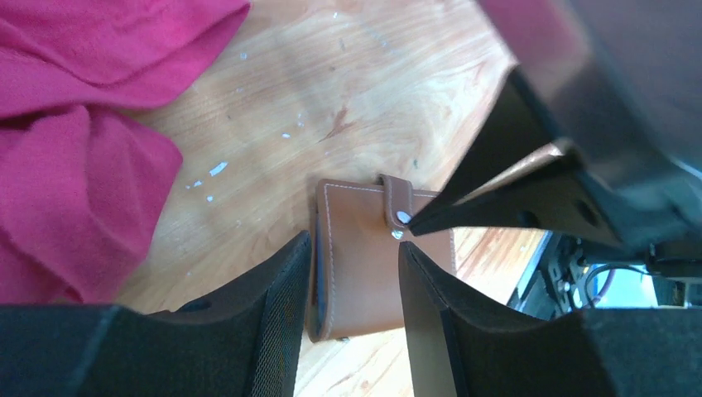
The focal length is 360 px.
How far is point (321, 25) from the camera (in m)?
0.196
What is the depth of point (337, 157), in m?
0.195
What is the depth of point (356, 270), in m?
0.180
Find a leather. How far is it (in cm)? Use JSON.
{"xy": [359, 207], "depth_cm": 18.5}
